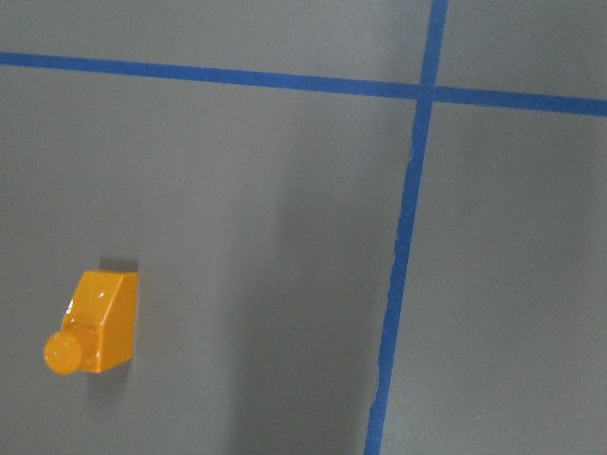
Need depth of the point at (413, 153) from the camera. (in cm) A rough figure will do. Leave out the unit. 29
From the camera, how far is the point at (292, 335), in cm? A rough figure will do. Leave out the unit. 30
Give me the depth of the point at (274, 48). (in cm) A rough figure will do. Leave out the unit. 30
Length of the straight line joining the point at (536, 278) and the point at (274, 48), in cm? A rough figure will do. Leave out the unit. 23
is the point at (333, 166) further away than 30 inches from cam no
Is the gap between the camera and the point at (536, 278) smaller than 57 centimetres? yes
